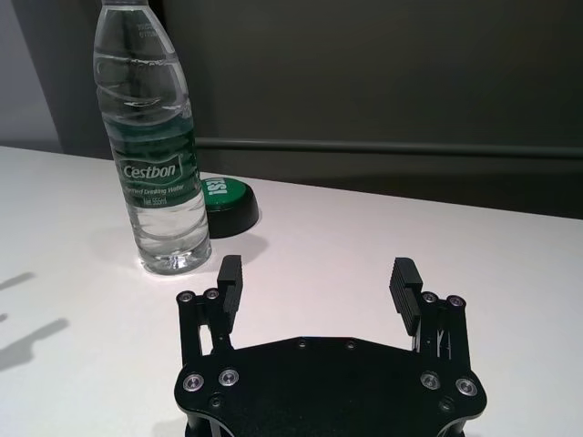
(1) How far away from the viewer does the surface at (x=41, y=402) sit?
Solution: 8.1 inches.
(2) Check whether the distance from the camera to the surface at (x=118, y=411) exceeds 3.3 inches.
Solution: Yes.
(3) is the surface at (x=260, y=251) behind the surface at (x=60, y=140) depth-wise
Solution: No.
